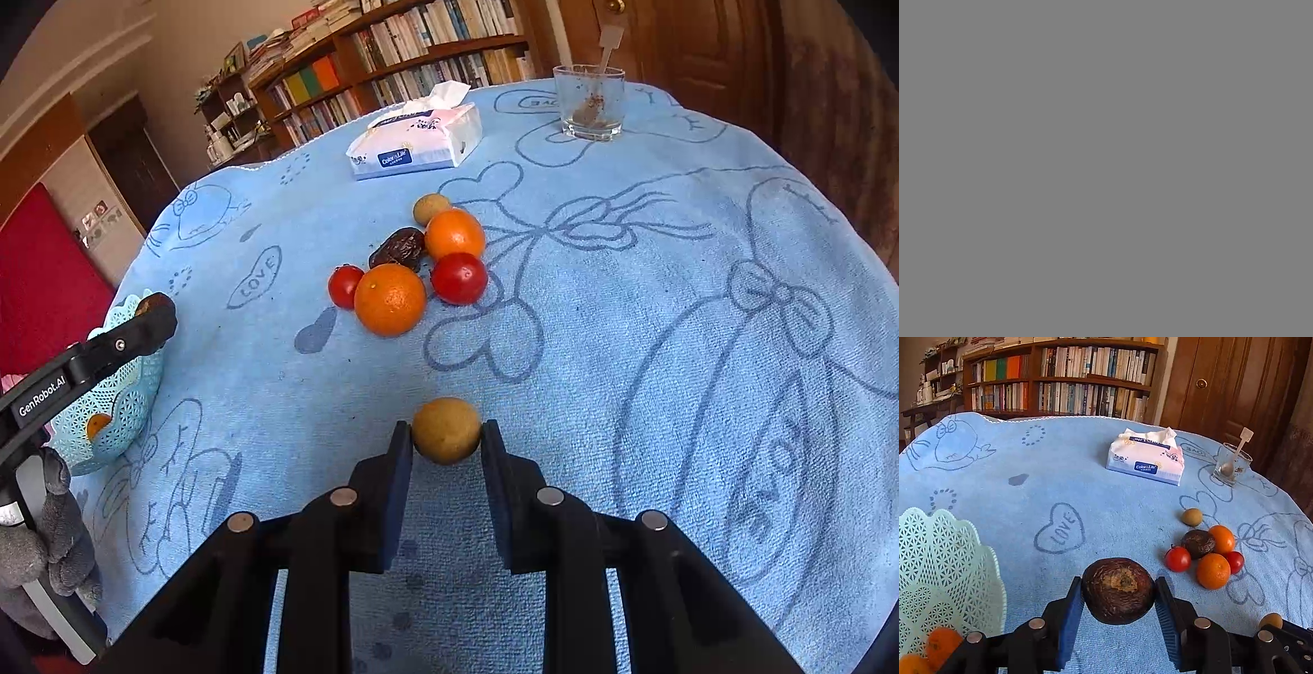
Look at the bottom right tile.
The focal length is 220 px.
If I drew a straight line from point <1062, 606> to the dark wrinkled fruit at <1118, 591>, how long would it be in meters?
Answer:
0.031 m
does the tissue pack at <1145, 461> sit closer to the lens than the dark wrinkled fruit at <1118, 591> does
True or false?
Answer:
False
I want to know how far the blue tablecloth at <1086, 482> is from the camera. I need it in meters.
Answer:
0.325 m
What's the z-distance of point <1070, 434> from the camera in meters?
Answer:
0.449 m
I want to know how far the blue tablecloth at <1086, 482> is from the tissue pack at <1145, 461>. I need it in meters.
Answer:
0.103 m
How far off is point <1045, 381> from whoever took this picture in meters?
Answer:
1.276 m
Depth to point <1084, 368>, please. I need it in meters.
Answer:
1.157 m
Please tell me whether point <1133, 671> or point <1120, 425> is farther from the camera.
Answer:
Point <1120, 425>
